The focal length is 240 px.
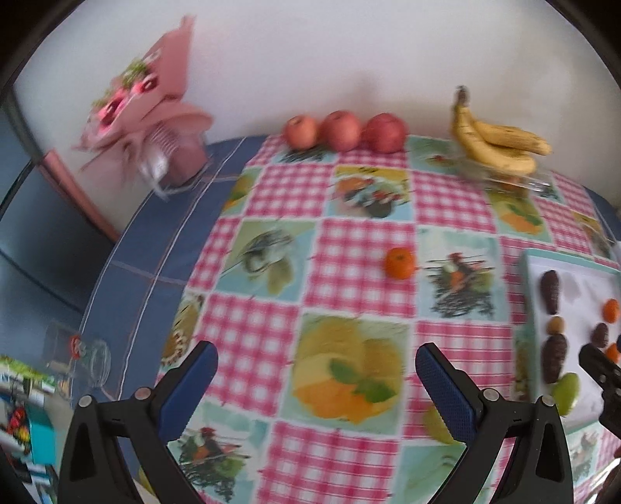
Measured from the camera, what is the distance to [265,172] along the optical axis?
38.9cm

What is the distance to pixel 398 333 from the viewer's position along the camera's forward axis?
228mm

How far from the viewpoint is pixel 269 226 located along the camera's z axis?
327 millimetres

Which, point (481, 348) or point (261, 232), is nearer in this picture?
point (481, 348)

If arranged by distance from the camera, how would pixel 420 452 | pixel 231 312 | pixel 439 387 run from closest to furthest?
pixel 439 387, pixel 420 452, pixel 231 312

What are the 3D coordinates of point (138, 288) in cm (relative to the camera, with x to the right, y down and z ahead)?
(-29.5, 2.5, 32.1)

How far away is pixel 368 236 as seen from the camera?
290mm

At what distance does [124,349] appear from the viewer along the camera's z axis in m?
0.268

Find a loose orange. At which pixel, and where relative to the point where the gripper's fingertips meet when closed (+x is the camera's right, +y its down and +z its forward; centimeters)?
[400,263], offset (8.9, -4.5, 10.7)

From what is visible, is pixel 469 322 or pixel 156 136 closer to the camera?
pixel 469 322

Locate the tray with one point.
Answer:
[540, 268]

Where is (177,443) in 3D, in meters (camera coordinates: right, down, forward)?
(-0.162, 0.202, 0.193)

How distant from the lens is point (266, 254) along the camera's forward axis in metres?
0.304

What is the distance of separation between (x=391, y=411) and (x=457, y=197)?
299 millimetres

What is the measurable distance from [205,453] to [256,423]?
79mm

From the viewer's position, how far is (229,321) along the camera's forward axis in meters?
0.266

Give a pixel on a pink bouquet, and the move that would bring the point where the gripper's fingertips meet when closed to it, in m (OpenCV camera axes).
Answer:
[151, 113], offset (-0.248, -0.280, 0.107)

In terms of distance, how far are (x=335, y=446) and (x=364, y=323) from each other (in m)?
0.131

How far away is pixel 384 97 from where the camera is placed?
352mm

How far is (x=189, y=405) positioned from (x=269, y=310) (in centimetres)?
19.1
